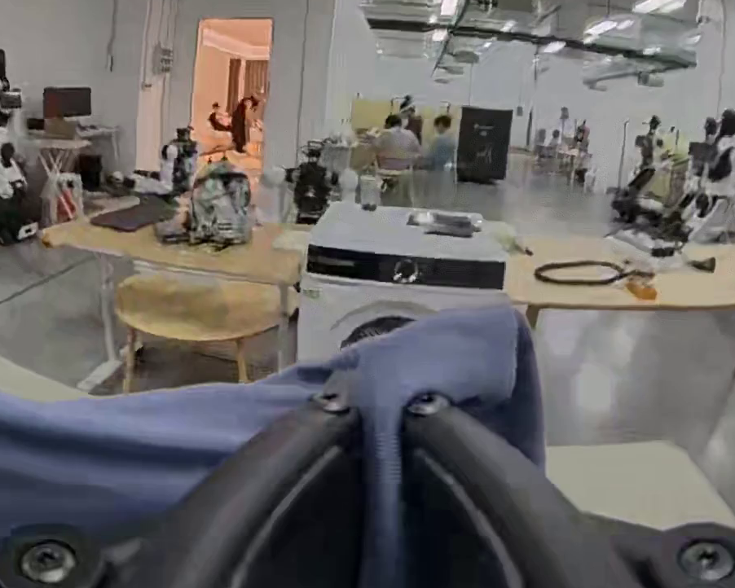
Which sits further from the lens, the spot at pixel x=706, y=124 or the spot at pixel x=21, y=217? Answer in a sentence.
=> For the spot at pixel x=21, y=217 versus the spot at pixel x=706, y=124, the deeper object is the spot at pixel x=706, y=124.
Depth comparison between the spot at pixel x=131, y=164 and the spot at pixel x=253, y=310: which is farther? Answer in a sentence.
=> Of the two, the spot at pixel x=131, y=164 and the spot at pixel x=253, y=310, the farther is the spot at pixel x=131, y=164.
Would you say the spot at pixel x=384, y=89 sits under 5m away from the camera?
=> No.
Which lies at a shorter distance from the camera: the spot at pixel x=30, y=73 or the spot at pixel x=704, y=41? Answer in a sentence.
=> Of the spot at pixel x=30, y=73 and the spot at pixel x=704, y=41, the shallower in depth is the spot at pixel x=30, y=73.
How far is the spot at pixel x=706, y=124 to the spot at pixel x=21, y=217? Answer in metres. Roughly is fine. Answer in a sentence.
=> The distance of the spot at pixel x=706, y=124 from the spot at pixel x=21, y=217 is about 6.8m.
